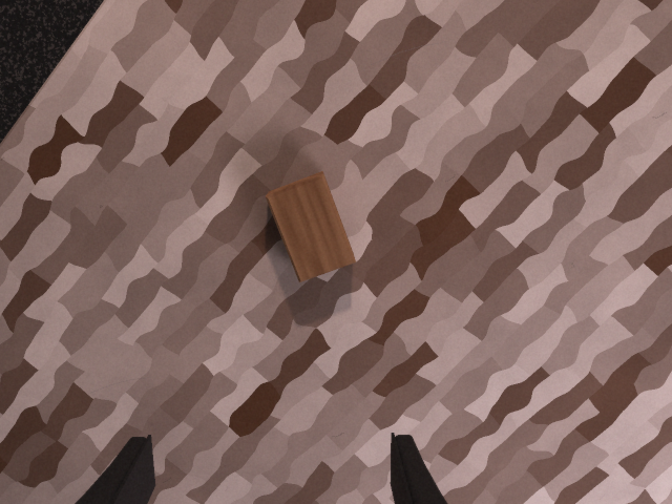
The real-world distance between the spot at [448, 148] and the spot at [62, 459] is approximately 12.8 inches.
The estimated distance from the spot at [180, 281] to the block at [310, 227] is 3.7 inches.
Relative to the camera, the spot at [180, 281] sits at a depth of 13.2 inches.
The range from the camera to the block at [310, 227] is 12.0 inches.
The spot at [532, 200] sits 13.1 inches from the camera.
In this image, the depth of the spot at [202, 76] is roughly 12.2 inches.
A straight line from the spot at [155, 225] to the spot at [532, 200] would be 8.9 inches long.
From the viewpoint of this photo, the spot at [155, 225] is 12.9 inches away.
